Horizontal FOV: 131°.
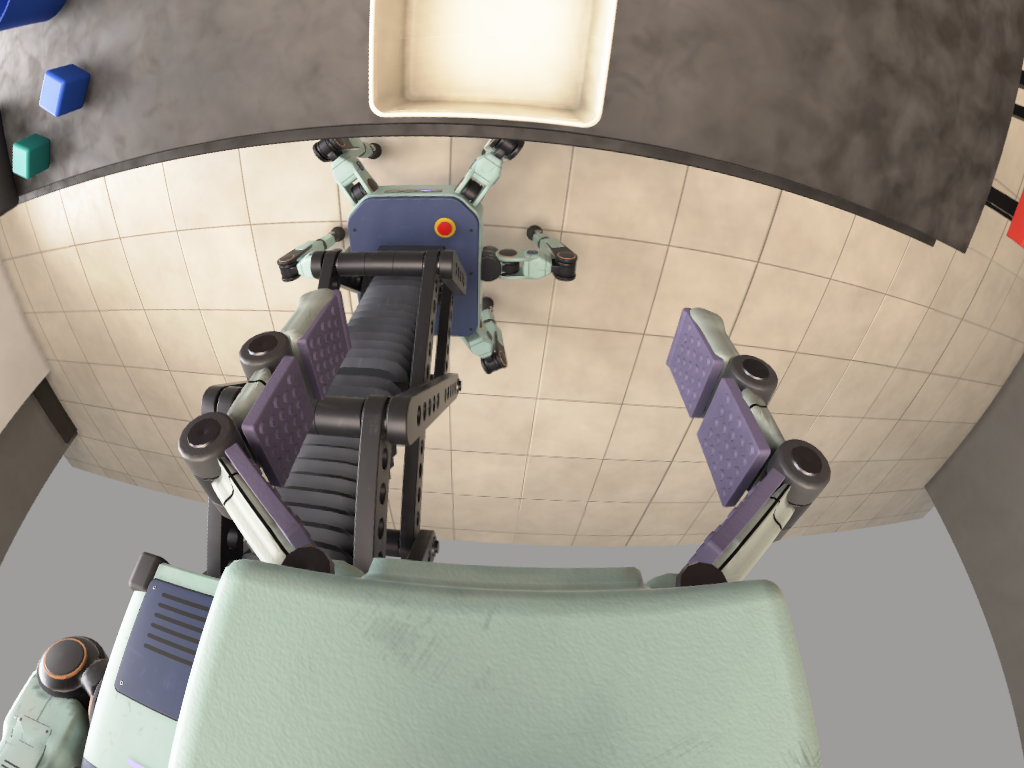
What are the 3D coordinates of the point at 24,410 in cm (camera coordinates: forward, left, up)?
(149.5, 287.6, -15.6)

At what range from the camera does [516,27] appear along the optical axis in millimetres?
231

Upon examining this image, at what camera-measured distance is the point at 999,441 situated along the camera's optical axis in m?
1.568

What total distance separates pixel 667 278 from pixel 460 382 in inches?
31.38

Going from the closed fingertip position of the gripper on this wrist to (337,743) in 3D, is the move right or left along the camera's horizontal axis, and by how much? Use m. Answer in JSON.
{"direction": "left", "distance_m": 0.018}

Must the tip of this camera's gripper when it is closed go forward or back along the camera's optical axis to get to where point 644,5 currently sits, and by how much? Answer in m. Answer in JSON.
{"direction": "forward", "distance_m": 0.078}

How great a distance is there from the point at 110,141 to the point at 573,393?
1.549m

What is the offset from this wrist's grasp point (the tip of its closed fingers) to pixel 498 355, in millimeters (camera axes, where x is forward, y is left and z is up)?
(1091, 37, 59)

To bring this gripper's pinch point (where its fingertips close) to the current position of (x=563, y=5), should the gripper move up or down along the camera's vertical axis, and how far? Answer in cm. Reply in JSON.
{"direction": "up", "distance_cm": 23.1}

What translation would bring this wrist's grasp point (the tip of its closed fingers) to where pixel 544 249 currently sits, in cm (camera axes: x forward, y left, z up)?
(98.1, -8.4, 32.9)

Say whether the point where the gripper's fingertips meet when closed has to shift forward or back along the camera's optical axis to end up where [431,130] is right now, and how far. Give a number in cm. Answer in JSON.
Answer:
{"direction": "forward", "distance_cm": 18.7}

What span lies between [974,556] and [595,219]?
320.1cm

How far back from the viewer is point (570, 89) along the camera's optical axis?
0.260 meters

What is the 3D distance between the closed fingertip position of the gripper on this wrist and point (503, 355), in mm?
1117

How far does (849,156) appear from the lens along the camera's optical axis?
0.877ft

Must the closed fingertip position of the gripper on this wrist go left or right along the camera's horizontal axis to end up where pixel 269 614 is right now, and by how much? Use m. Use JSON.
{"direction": "left", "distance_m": 0.029}

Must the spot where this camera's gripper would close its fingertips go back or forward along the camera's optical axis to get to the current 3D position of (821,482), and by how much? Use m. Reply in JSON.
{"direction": "back", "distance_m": 0.060}

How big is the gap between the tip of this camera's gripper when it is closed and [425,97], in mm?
227

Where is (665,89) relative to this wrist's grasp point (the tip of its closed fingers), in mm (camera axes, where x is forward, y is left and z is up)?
(118, -109, 190)

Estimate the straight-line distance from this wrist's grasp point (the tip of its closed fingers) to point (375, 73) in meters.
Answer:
0.180
